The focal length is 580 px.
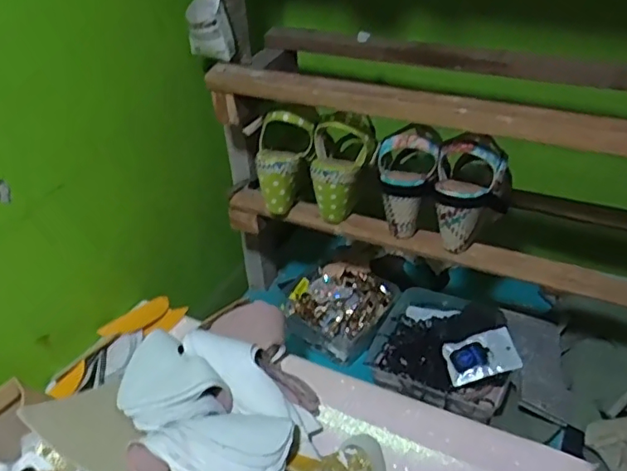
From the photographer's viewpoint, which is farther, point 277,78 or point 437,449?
point 277,78

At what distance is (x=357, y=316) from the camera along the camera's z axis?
3.019 feet

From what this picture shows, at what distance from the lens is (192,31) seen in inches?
29.07

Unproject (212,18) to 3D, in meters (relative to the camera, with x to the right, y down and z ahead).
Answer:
(-0.128, -0.275, 0.737)

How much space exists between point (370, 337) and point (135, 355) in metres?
0.354

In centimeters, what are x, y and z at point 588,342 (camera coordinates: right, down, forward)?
(40.5, 15.7, 85.5)

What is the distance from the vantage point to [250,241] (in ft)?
3.480

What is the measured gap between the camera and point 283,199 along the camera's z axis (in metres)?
0.806

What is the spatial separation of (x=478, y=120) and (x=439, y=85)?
0.672 feet

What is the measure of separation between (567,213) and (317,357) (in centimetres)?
43.2

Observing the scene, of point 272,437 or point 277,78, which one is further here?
point 277,78

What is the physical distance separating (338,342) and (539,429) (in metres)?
0.308

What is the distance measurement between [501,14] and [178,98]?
1.478ft

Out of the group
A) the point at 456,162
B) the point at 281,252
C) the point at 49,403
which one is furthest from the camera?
the point at 281,252

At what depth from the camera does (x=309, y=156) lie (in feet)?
2.746

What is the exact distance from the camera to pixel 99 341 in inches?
30.15

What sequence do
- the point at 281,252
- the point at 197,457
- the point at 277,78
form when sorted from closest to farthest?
the point at 197,457 < the point at 277,78 < the point at 281,252

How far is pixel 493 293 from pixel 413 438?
0.451 meters

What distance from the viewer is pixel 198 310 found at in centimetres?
96.5

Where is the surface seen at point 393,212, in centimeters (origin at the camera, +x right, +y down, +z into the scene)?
(10.2, -2.9, 74.4)

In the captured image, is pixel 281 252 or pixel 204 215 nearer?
pixel 204 215

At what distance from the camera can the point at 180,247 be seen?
90.6cm

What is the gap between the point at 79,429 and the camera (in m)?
0.604
